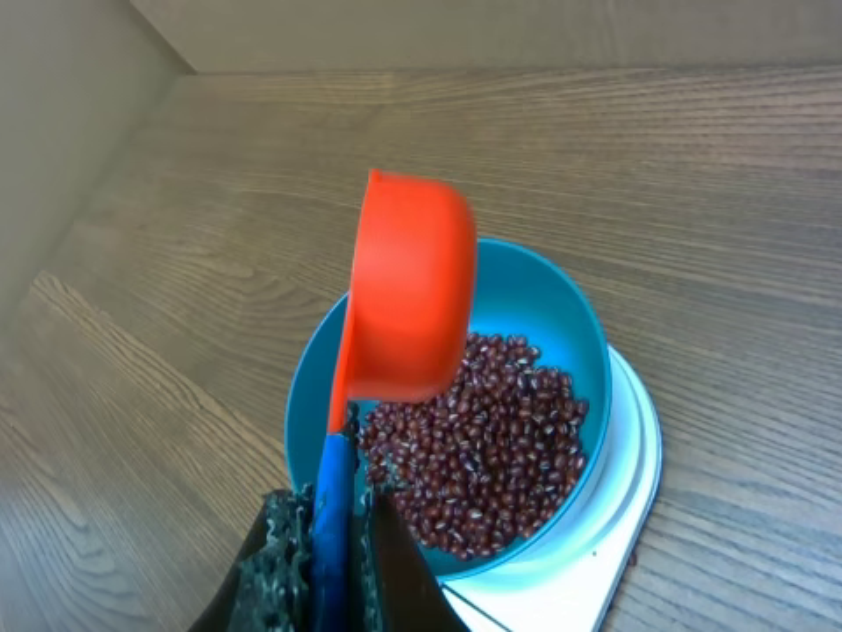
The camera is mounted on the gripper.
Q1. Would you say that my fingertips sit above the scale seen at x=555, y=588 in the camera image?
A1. yes

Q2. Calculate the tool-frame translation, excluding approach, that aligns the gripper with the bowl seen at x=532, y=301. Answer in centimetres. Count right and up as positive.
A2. 9.6, -4.9

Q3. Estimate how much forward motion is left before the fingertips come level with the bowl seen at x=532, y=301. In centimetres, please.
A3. 20.8

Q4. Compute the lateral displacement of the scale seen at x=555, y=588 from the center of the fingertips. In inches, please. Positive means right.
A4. 3.9

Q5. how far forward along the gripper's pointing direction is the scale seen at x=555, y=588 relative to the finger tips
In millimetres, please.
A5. 122

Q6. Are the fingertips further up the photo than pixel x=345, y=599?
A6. yes

